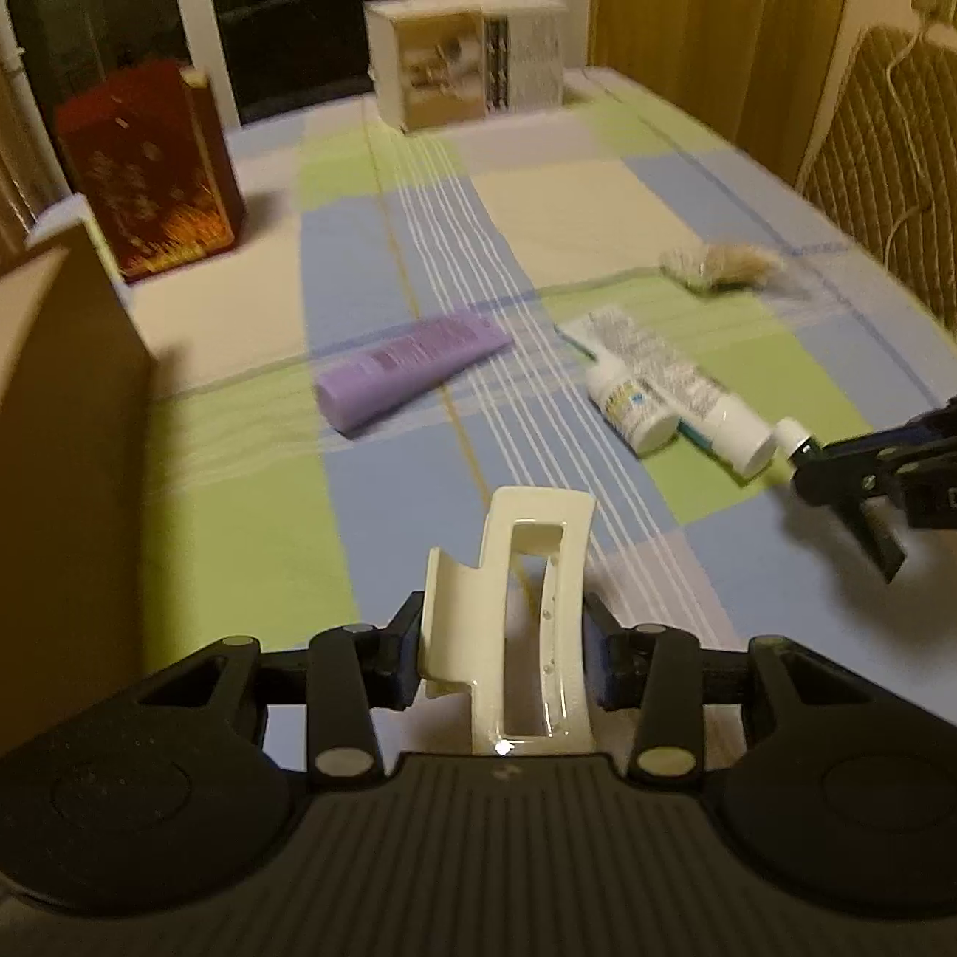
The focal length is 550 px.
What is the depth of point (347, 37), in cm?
134.0
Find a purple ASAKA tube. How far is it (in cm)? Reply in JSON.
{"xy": [409, 365], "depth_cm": 27.8}
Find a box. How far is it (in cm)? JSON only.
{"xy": [446, 61], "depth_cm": 43.1}
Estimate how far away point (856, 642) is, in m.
0.213
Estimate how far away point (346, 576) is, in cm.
23.5
